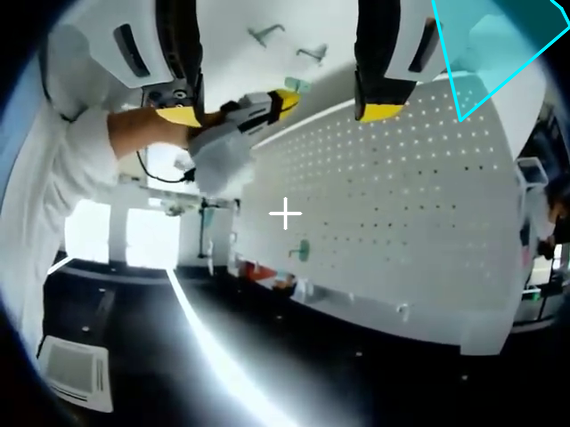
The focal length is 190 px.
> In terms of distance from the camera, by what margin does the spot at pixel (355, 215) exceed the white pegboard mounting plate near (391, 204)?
4.9 centimetres
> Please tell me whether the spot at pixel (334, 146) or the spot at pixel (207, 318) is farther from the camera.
the spot at pixel (207, 318)
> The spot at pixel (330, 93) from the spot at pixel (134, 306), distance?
432.8 centimetres
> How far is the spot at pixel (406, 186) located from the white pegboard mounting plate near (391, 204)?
3.7 centimetres
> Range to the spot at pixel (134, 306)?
252.9 centimetres
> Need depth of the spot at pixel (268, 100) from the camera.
21.0 centimetres
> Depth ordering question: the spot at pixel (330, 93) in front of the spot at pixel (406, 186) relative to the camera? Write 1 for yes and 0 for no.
0
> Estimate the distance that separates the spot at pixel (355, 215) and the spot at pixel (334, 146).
14.9 centimetres
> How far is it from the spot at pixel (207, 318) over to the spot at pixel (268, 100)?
379.9 centimetres
